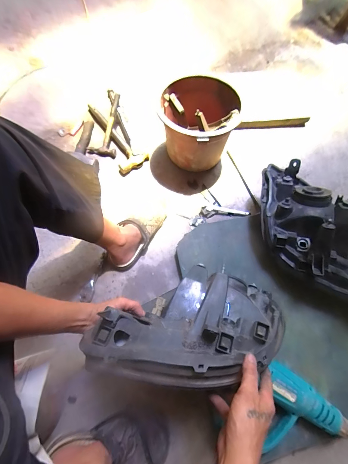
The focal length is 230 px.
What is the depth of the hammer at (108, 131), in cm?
87.3
